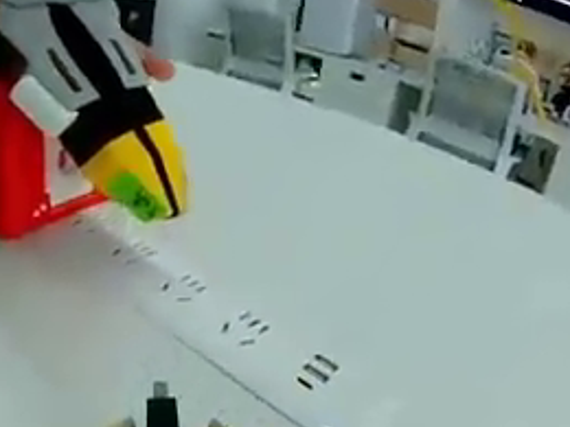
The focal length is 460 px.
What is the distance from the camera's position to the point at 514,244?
43.1cm

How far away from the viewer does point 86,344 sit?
18.6 centimetres

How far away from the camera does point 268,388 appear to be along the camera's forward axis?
0.637ft

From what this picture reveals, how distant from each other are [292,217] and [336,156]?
202mm

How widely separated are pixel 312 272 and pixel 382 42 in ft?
7.41

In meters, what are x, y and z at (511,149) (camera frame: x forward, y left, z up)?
(1.811, -0.991, 0.258)

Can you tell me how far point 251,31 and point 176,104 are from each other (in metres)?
1.89

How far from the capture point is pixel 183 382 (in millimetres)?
185

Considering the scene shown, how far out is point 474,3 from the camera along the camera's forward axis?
3.64 metres

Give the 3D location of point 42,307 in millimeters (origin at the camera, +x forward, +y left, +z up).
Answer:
(198, 115, -47)

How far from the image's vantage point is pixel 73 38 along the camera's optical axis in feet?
0.66

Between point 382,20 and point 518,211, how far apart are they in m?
2.12

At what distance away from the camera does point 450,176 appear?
589 millimetres

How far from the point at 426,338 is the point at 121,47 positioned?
23.7 cm

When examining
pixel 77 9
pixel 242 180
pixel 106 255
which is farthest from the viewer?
pixel 242 180

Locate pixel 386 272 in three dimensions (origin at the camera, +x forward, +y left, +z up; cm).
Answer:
(31.7, -7.2, -4.0)

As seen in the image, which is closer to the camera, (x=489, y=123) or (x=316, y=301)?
(x=316, y=301)

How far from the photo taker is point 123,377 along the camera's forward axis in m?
0.18

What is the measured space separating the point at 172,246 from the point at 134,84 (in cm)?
10.4

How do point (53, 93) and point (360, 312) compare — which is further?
point (360, 312)

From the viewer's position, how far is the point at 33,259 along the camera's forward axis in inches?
9.02

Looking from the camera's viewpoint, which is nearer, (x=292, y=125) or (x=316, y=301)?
(x=316, y=301)

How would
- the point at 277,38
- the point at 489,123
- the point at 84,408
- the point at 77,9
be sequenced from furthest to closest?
the point at 277,38 > the point at 489,123 > the point at 77,9 > the point at 84,408
